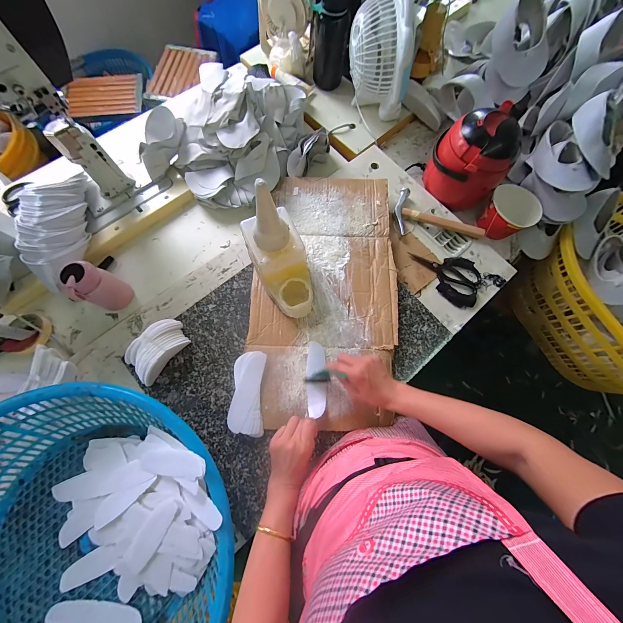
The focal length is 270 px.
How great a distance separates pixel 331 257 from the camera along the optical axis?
67.2cm

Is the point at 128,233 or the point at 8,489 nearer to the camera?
the point at 8,489

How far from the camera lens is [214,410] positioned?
57.1 centimetres

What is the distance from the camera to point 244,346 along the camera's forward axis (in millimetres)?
609

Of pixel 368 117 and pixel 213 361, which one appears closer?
pixel 213 361

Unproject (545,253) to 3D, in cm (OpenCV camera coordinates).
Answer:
(67.5, -16.9, 78.7)

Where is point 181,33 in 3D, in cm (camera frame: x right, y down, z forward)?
(-88.1, -189.2, 185.5)

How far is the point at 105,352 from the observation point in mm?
614

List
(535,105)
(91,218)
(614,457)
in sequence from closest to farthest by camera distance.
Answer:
(91,218)
(535,105)
(614,457)

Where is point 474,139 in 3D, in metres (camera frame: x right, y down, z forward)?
(0.377, -0.398, 0.632)

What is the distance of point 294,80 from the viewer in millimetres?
856

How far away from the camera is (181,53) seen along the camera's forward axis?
50.60 inches

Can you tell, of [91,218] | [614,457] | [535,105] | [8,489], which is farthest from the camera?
[614,457]

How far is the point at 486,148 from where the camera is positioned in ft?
2.091

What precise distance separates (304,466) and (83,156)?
805mm

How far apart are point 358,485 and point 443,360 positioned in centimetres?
115.3

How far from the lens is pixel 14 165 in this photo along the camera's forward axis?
1.223 m

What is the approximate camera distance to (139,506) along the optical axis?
480 millimetres

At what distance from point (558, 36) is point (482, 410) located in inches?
42.07

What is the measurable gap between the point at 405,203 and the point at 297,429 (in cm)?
65.7

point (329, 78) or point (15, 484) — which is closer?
point (15, 484)

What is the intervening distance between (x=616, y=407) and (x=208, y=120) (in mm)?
2097

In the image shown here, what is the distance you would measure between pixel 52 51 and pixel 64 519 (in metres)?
0.828
